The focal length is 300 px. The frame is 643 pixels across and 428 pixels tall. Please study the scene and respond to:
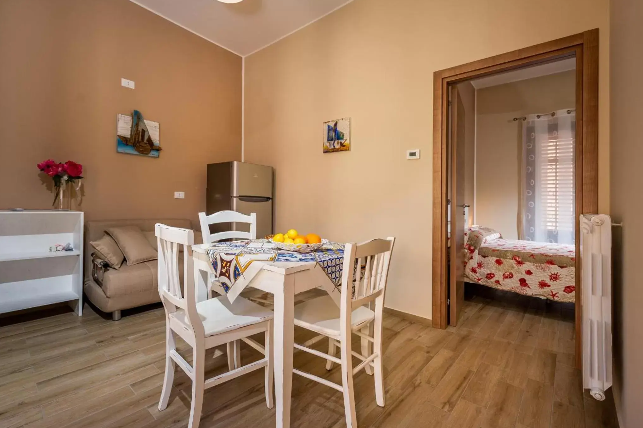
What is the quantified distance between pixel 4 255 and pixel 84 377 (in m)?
1.50

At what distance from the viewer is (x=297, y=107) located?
3.65 meters

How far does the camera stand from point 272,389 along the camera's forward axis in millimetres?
1592

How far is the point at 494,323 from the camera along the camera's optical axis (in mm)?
2723

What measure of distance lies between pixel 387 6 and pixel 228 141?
2.53 m

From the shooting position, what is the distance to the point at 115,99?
10.1 feet

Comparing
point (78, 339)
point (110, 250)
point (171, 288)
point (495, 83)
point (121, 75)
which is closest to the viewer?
point (171, 288)

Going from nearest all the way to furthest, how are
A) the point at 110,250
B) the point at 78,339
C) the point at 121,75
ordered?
the point at 78,339 → the point at 110,250 → the point at 121,75

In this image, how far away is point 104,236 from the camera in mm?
2759

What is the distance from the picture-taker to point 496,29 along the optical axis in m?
2.32

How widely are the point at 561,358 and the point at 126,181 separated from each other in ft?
13.5

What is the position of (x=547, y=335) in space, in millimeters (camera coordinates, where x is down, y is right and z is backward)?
(967, 1807, -2518)

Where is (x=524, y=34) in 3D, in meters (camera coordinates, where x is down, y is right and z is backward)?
(-1.30, 1.45, -2.21)

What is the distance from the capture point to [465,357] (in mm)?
2123

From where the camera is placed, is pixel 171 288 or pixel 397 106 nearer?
pixel 171 288

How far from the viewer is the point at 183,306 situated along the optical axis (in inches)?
49.4

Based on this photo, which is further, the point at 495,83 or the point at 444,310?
the point at 495,83

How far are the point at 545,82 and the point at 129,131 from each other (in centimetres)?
581

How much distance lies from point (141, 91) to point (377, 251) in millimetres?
3321

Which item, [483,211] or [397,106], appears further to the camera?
[483,211]

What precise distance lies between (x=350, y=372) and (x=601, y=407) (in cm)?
135

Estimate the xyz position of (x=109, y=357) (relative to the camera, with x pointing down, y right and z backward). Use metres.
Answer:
(0.94, -1.41, -1.96)

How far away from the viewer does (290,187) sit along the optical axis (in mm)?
3777
